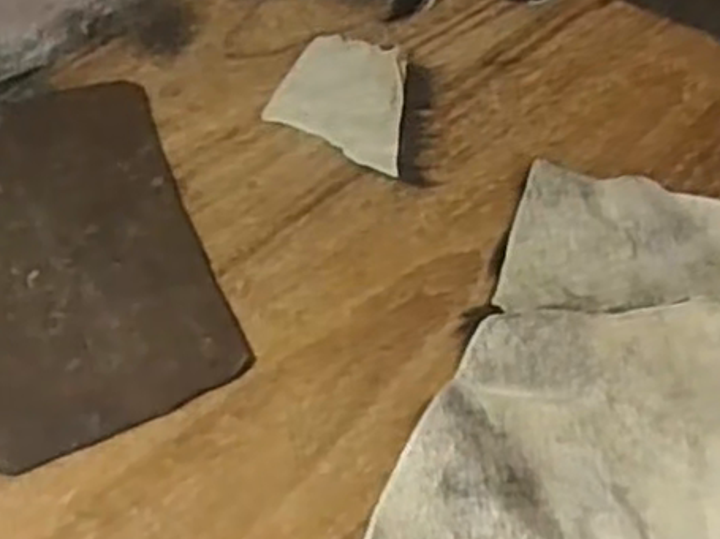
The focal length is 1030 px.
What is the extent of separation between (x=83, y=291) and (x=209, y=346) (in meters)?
0.07

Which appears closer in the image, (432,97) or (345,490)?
(345,490)

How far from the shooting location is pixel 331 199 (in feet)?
1.64

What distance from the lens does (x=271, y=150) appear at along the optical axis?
0.52 metres

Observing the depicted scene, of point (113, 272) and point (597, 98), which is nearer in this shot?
point (113, 272)

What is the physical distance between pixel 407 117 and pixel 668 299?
0.16m

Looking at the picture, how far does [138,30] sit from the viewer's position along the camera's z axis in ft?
1.88

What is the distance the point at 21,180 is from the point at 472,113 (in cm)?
22.9

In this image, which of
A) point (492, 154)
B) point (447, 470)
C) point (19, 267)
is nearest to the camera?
point (447, 470)

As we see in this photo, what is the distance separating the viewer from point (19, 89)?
0.55 metres

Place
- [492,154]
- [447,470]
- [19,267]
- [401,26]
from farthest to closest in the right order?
[401,26], [492,154], [19,267], [447,470]

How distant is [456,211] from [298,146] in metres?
0.09

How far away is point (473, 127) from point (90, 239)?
0.20 m

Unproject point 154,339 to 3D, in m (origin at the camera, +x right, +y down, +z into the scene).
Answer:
(-0.089, 0.030, 0.445)

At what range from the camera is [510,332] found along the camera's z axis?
438 millimetres

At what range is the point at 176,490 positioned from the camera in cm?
40.6

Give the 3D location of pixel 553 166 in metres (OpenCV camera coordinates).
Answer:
(0.093, -0.050, 0.504)

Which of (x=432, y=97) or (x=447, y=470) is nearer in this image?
(x=447, y=470)

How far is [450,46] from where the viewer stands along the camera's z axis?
0.57 metres

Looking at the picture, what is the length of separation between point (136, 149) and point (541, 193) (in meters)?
0.20

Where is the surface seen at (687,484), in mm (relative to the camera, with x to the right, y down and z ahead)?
(126, 83, 400)

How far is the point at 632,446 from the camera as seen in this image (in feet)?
1.35

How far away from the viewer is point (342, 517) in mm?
401
